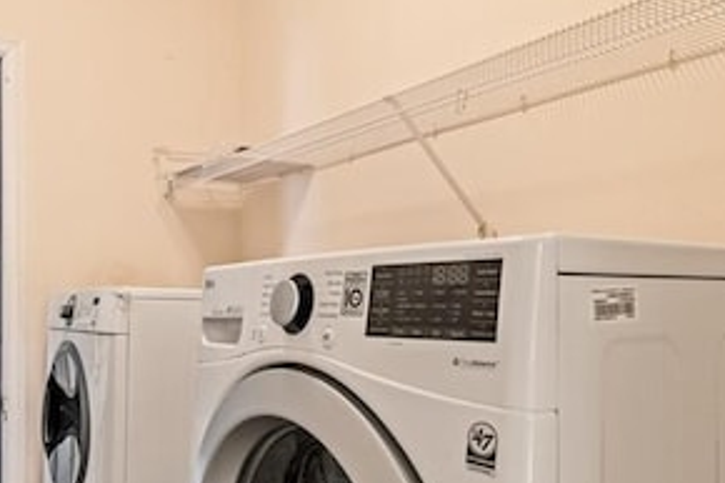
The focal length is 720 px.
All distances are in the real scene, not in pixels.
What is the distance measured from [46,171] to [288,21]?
3.06 ft

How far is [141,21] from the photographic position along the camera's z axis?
2473mm

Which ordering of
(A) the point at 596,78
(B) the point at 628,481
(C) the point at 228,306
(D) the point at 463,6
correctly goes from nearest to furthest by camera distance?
1. (B) the point at 628,481
2. (C) the point at 228,306
3. (A) the point at 596,78
4. (D) the point at 463,6

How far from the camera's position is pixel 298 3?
2390 millimetres

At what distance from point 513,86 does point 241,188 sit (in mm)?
1268

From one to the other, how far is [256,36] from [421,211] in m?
1.12

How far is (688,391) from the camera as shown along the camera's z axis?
31.3 inches

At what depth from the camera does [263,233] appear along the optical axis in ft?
8.20

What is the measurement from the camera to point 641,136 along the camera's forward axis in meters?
1.43

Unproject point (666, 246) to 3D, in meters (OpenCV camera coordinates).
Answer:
(0.30, 0.01, 0.79)

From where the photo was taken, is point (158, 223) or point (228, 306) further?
point (158, 223)

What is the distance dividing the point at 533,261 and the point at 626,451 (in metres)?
0.21

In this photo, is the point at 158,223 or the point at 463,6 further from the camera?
the point at 158,223

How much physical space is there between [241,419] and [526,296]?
1.62 ft

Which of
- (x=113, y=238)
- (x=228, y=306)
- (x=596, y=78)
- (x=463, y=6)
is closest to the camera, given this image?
(x=228, y=306)

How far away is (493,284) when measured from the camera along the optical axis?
2.38 feet

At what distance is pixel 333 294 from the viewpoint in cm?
90

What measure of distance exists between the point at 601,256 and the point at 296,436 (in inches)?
19.7

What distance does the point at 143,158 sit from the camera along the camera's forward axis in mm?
2426

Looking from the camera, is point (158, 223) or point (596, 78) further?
point (158, 223)

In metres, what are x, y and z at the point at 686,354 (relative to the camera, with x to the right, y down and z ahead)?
(0.33, 0.12, 0.80)

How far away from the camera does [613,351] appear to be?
0.72 metres

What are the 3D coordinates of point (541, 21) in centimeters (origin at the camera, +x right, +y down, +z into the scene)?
(36, -45, 162)
